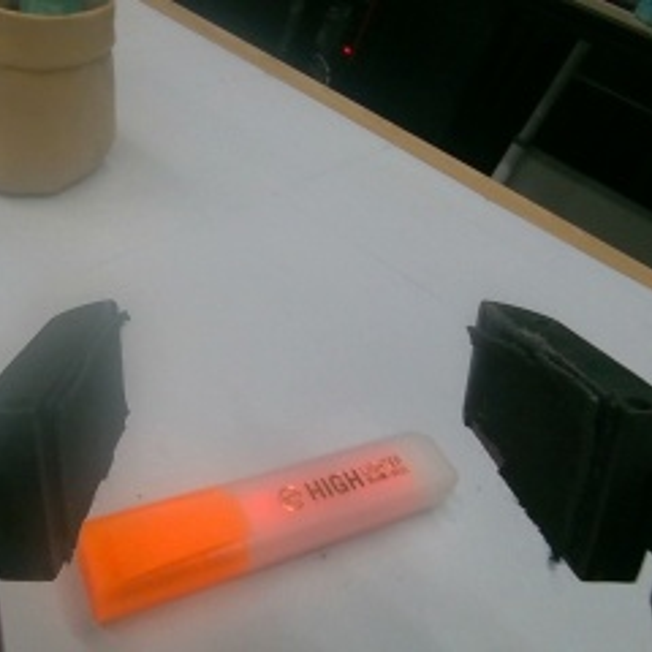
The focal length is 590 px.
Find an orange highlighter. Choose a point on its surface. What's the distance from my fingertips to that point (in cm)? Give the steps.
Where the fingertips would meet: pixel (295, 360), depth ≈ 11.2 cm
Orange highlighter: pixel (175, 544), depth ≈ 14.6 cm
Ahead = object depth - fingertip depth = 14.6 - 11.2 = 3.4 cm
Right of the fingertips ≈ -2.7 cm
Down from the fingertips ≈ 4.8 cm
Straight-line distance = sqrt(ahead^2 + right^2 + down^2) = sqrt(3.4^2 + (-2.7)^2 + 4.8^2) = 6.5 cm
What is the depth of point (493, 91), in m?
1.545
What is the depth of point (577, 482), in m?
0.074
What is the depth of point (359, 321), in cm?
26.2
